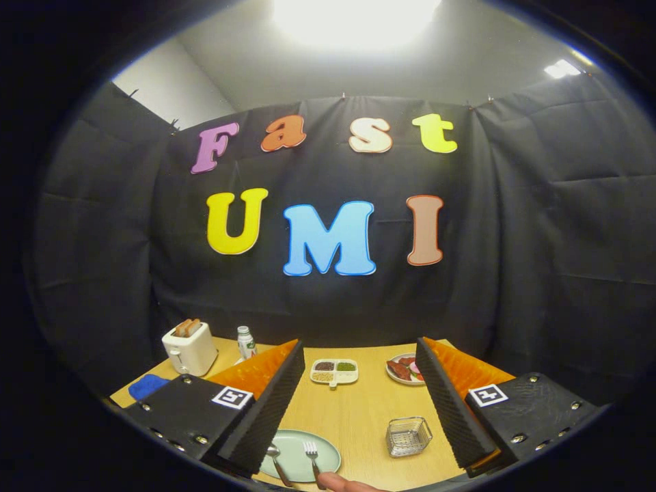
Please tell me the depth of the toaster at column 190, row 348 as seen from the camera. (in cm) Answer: 55.2 centimeters
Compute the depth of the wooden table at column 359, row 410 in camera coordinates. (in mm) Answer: 428 millimeters
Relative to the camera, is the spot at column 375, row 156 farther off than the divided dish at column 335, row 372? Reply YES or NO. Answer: YES
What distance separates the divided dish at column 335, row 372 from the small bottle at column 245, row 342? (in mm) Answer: 314 millimeters
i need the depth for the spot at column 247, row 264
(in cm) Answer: 89.5 centimeters
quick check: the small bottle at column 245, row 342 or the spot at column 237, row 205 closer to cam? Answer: the small bottle at column 245, row 342
